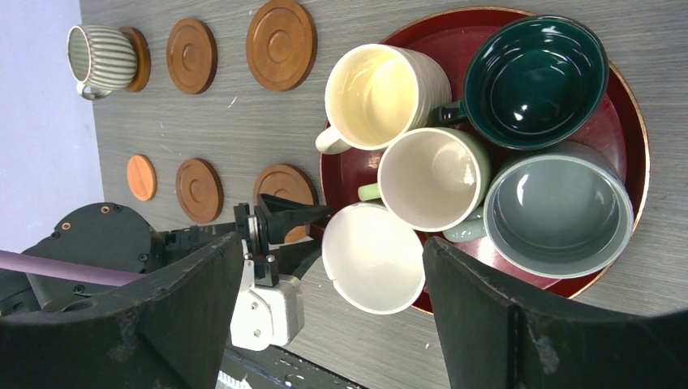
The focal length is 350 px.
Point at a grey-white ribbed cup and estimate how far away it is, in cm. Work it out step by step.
Pixel: (101, 54)
Edge pixels: (71, 67), (133, 49)
Apparent size = √((133 - 71)² + (67 - 49)²) = 65 px
Physical size ≈ 10.8 cm
Depth = focal length · physical size / apparent size = 350 · 10.8 / 65 = 58.2 cm
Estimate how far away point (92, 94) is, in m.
0.595
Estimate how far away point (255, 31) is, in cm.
45.4
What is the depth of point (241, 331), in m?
0.233
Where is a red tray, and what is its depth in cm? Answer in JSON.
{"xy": [448, 36], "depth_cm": 34.0}
